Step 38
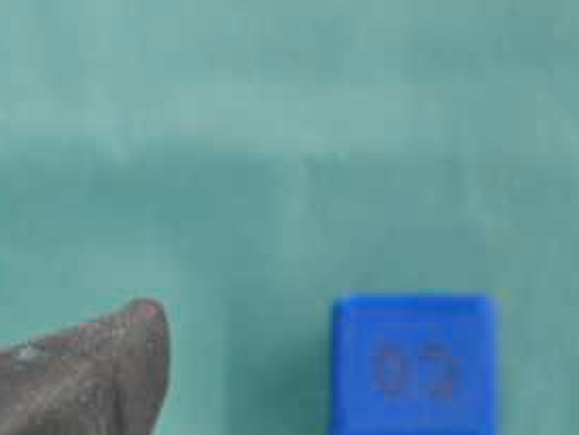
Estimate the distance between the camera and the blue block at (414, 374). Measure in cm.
31.8
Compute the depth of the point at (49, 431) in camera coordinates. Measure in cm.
12.4
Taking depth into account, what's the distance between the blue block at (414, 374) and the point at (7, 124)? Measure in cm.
14.0
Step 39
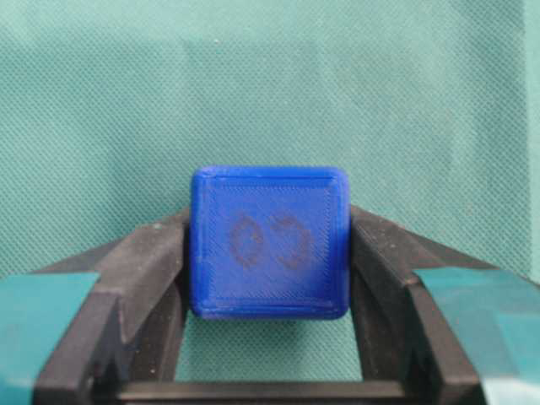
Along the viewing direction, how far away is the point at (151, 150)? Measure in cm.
17.3
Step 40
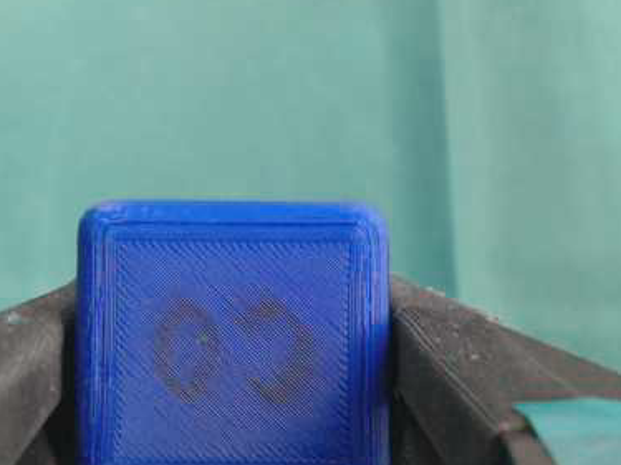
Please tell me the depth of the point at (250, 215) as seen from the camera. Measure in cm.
14.3
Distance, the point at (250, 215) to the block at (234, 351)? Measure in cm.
1.9
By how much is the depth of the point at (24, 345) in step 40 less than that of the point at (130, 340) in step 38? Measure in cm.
2.6
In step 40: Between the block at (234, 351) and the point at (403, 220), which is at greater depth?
point at (403, 220)
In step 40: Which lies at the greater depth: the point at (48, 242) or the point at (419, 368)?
point at (48, 242)
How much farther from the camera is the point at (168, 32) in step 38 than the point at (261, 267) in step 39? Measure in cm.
25.4
